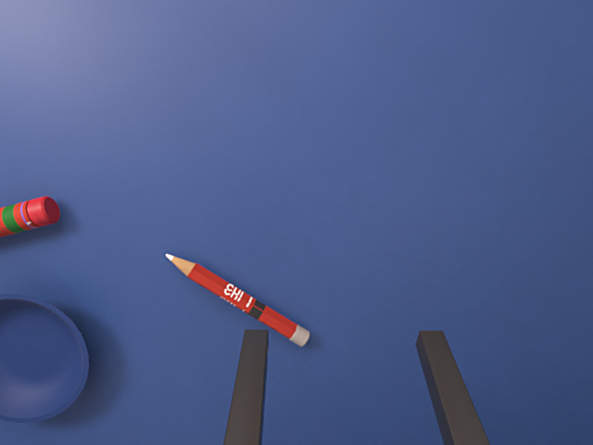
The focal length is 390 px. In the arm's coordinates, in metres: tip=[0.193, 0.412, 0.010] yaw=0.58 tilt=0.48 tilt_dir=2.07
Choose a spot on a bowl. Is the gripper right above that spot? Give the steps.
Bowl: at (38, 360)
Going straight down, the gripper lands at: (317, 265)
Error right in the image ≈ -0.175 m
Error up in the image ≈ -0.060 m
Image right, in the arm's axes = (cos(yaw), sin(yaw)) = (cos(0.58), sin(0.58)) = (0.836, 0.548)
Image up, in the arm's axes = (-sin(yaw), cos(yaw)) = (-0.548, 0.836)
Move = error right × image right + error up × image up = -0.175 × (0.836, 0.548) + (-0.060) × (-0.548, 0.836) = (-0.113, -0.146) m
Goal = tip + move = (0.193, 0.412) + (-0.113, -0.146) = (0.080, 0.266) m
Length of the move = √((-0.113)² + (-0.146)²) = 0.185 m
Lined up (within 0.02 m)? 0.185 ≥ 0.02, so no
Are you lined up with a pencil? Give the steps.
Pencil: at (242, 300)
Going straight down, the gripper lands at: (317, 265)
Error right in the image ≈ -0.047 m
Error up in the image ≈ -0.019 m
Image right, in the arm's axes = (cos(yaw), sin(yaw)) = (cos(0.58), sin(0.58)) = (0.836, 0.548)
Image up, in the arm's axes = (-sin(yaw), cos(yaw)) = (-0.548, 0.836)
Move = error right × image right + error up × image up = -0.047 × (0.836, 0.548) + (-0.019) × (-0.548, 0.836) = (-0.029, -0.042) m
Goal = tip + move = (0.193, 0.412) + (-0.029, -0.042) = (0.164, 0.370) m
Length of the move = √((-0.029)² + (-0.042)²) = 0.051 m
Lined up (within 0.02 m)? 0.051 ≥ 0.02, so no
